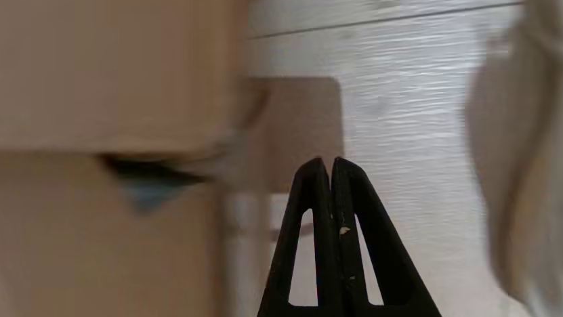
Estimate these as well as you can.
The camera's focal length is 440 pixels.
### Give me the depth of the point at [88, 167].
Roughly 0.180 meters from the viewpoint.

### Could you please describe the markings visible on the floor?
The floor has a streaky, wood-like grain with a dark seam line running across it near the top.

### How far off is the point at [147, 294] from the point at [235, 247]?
Close to 0.046 meters.

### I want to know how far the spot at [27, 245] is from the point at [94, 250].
approx 0.030 meters

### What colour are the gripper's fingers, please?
Black

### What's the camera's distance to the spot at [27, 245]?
Looks like 0.191 meters.

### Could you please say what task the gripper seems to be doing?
Unclear, perhaps reaching down beside a cardboard-like object

